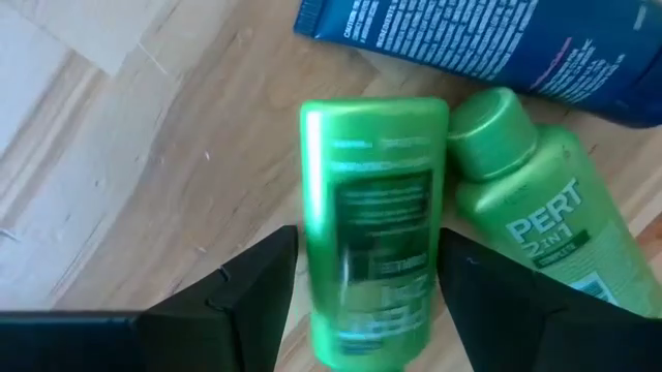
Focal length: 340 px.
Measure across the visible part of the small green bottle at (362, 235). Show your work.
Real span ≈ 3.3 cm
Edges: (305, 235), (439, 235)
Span in pixels = 439 - 305 = 134 px
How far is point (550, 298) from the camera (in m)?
0.062
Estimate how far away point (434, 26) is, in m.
0.075
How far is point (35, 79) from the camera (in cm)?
7.8
